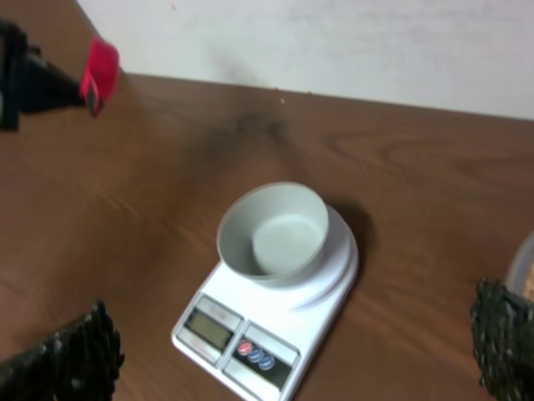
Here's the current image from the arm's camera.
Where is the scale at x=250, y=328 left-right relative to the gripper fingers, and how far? 3.5 cm to the left
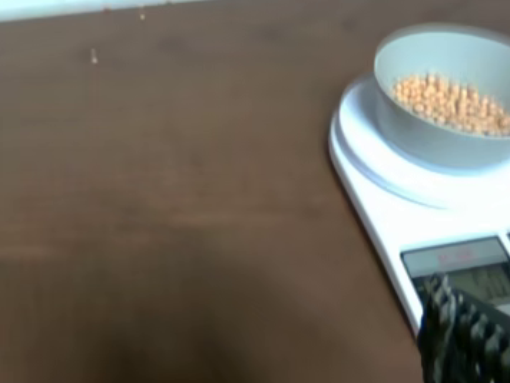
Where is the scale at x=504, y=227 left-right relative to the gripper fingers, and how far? 18.9 cm to the right
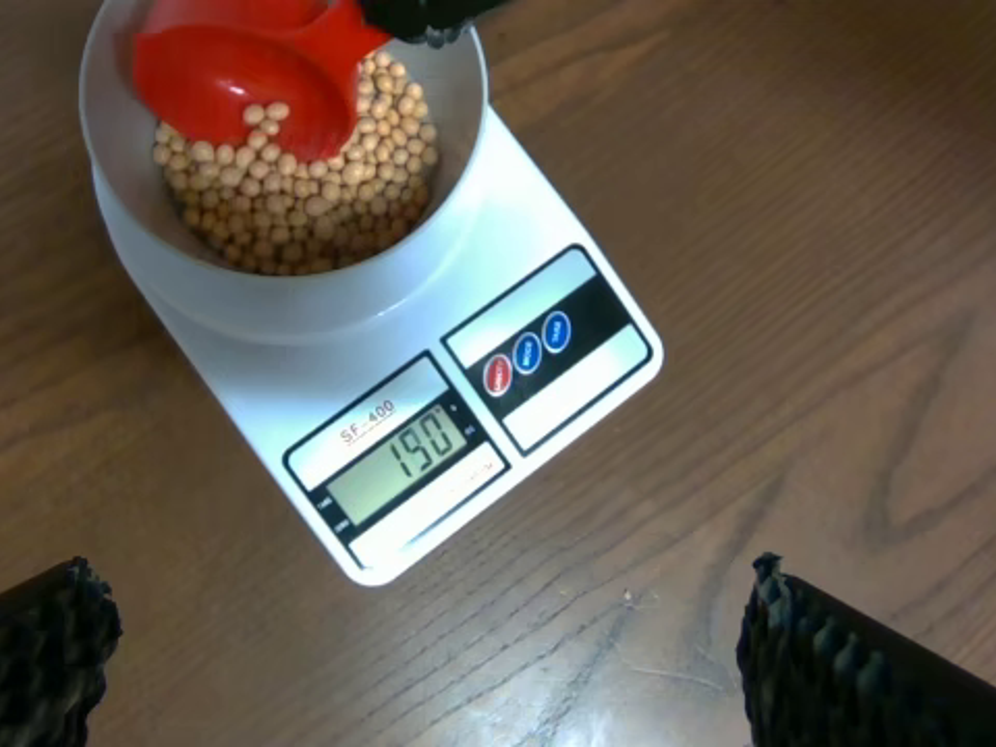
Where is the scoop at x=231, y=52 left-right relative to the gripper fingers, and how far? 5.6 cm to the left
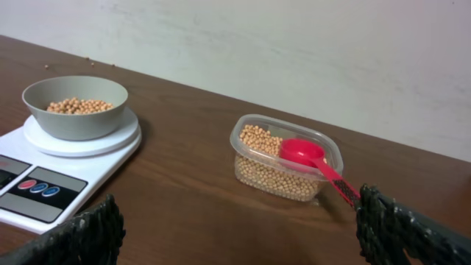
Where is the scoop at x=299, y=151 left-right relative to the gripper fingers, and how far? 9.7 cm to the right
